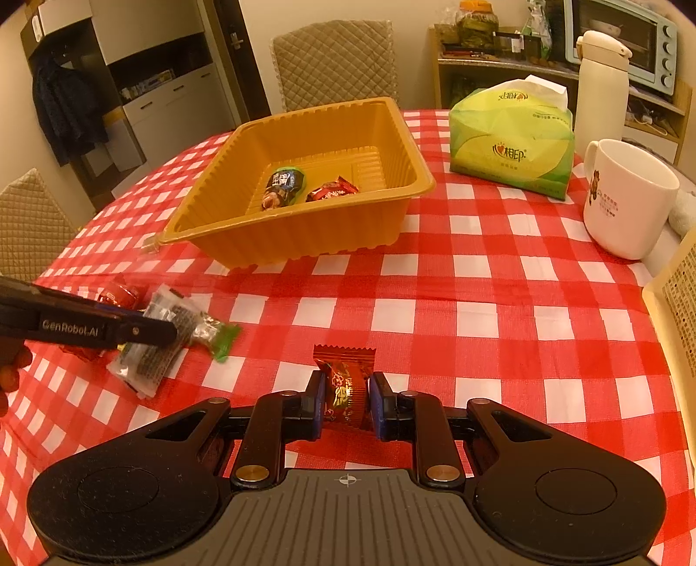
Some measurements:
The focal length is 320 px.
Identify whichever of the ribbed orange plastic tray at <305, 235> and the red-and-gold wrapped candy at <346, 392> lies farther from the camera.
The ribbed orange plastic tray is more distant.
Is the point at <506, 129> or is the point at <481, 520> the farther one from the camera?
The point at <506, 129> is the farther one.
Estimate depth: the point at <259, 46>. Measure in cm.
Somewhere near 104.3 centimetres.
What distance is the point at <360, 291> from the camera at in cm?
Somewhere near 23.6 centimetres.
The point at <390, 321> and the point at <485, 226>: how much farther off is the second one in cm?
By about 4.8 centimetres.
